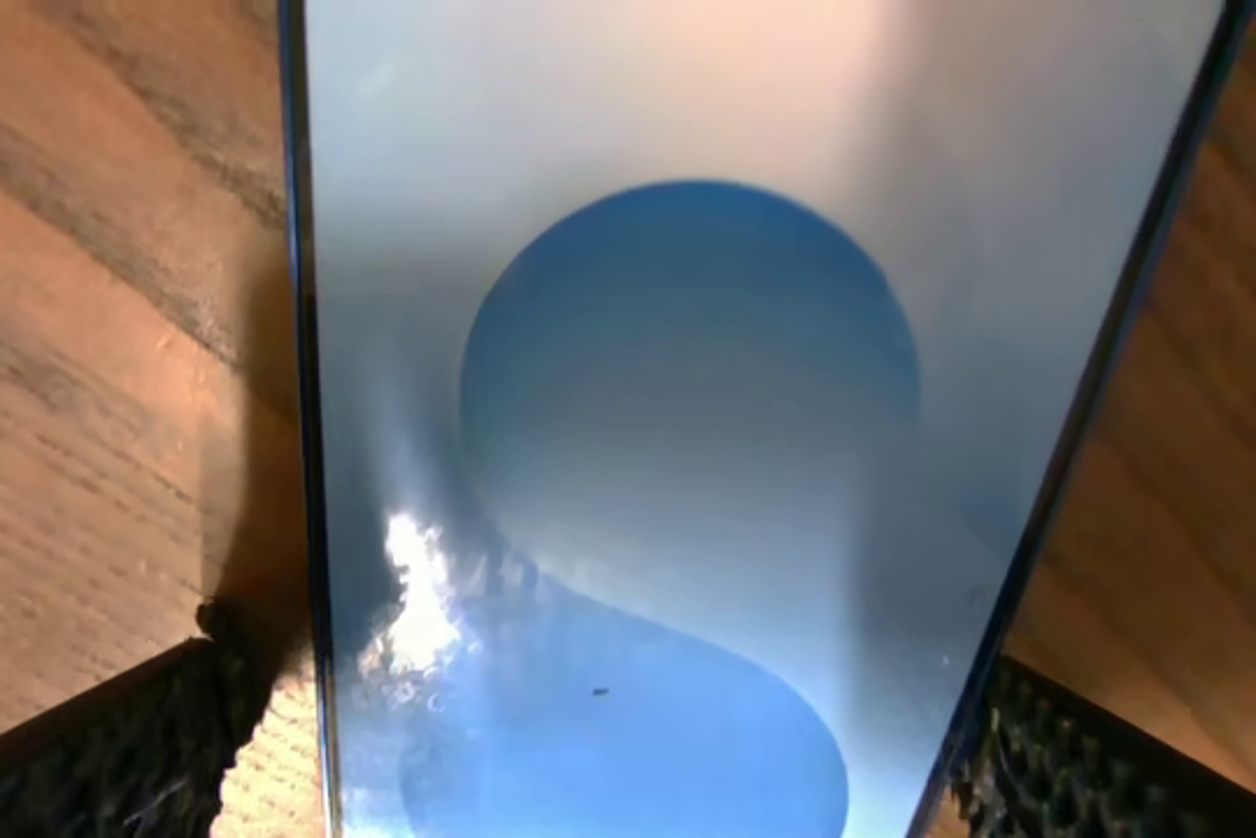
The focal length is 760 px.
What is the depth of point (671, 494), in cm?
7.9
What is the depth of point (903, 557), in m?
0.082
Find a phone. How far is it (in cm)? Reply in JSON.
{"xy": [726, 243], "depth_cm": 6.9}
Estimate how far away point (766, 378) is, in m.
0.074
